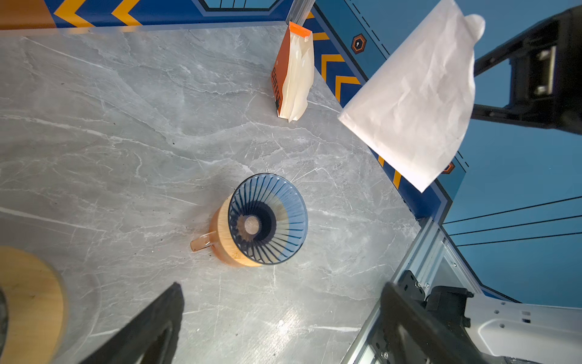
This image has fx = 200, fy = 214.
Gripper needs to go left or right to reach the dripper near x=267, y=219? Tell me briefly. left
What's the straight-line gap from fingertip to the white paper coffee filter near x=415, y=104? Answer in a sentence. The gap is 173 mm.
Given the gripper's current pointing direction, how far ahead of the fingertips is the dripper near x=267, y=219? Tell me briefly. The dripper near x=267, y=219: 172 mm.
